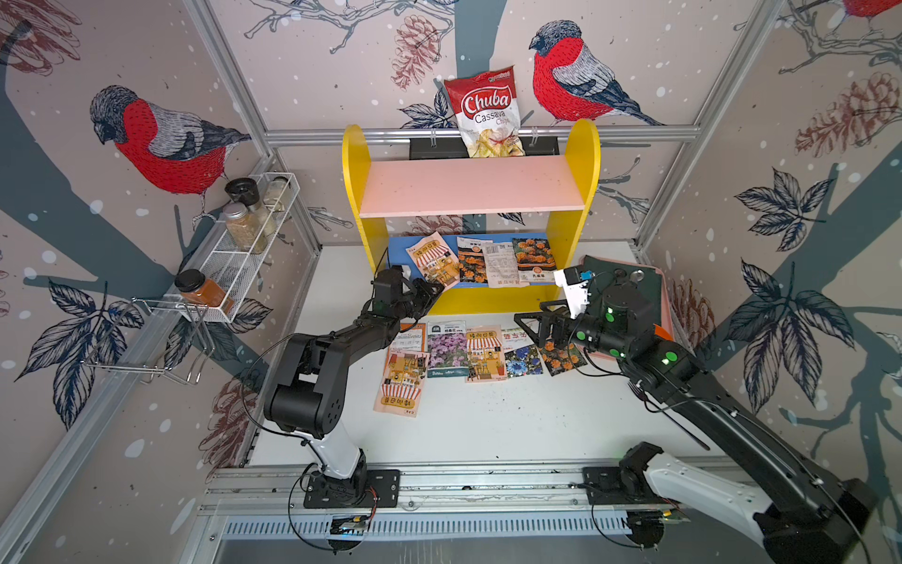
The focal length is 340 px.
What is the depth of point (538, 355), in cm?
95.0
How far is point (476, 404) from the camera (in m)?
0.870
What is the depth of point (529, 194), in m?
0.768
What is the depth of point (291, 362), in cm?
49.9
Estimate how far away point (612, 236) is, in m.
1.264
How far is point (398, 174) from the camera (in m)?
0.828
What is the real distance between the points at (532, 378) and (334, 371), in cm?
57.8
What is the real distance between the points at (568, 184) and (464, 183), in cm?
24.1
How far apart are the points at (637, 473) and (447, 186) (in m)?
0.705
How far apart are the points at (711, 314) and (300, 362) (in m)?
1.023
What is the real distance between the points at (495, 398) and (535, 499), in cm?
22.9
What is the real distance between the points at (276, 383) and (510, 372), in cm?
59.3
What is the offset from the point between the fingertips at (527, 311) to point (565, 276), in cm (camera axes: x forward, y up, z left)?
-7.8, 7.3, -5.3
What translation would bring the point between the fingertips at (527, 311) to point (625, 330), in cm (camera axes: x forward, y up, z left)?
-16.4, -1.0, -12.1
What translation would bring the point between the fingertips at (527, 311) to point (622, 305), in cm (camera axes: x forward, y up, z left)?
-17.8, 3.1, -10.9
